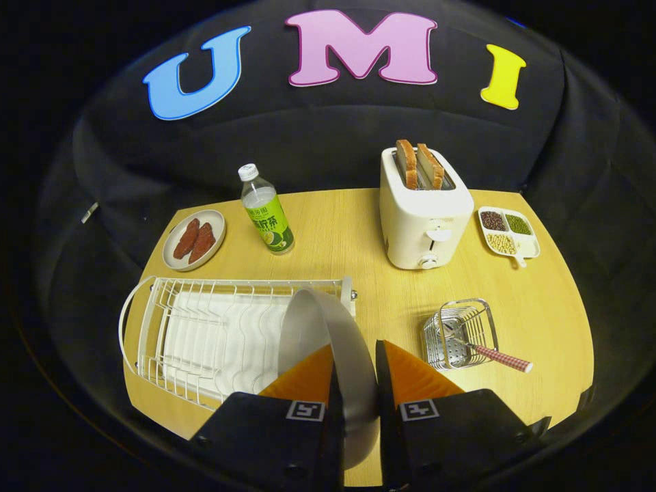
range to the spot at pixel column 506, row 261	356 millimeters
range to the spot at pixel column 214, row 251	465 millimeters
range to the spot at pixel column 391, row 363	102 millimeters
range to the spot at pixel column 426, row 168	311 millimeters
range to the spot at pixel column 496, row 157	509 millimeters
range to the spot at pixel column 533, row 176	578 millimeters
